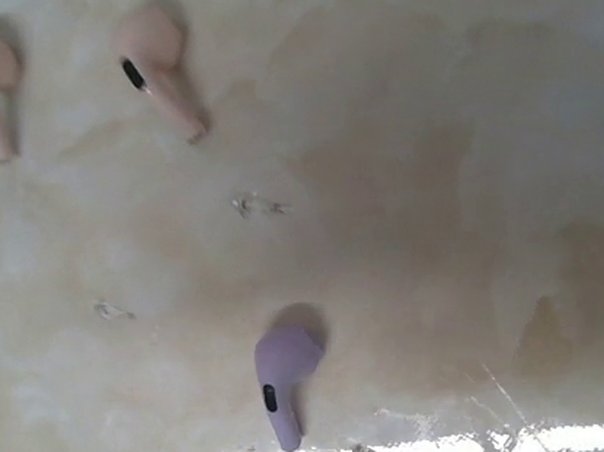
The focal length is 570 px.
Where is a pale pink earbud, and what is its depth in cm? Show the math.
Location: (152, 41)
Opposite edges: (141, 8), (169, 118)
Size in the image = √((169 - 141)² + (118 - 8)²) = 114 px
Physical size ≈ 2.7 cm
Depth = focal length × physical size / size in the image = 570 × 2.7 / 114 = 13.5 cm
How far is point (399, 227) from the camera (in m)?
0.138
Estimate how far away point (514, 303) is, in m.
0.135
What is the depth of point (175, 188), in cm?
14.8
